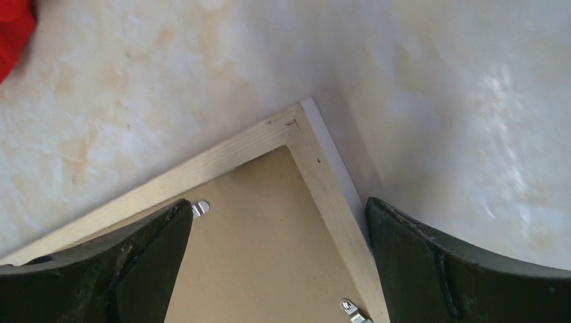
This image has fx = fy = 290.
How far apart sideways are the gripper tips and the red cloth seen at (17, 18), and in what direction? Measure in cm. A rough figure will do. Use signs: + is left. 17
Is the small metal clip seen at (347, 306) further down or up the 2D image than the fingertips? down
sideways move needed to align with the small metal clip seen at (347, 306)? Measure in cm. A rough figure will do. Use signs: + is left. -4
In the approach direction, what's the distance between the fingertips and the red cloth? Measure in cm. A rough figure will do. 11
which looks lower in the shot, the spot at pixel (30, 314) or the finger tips the spot at pixel (30, 314)
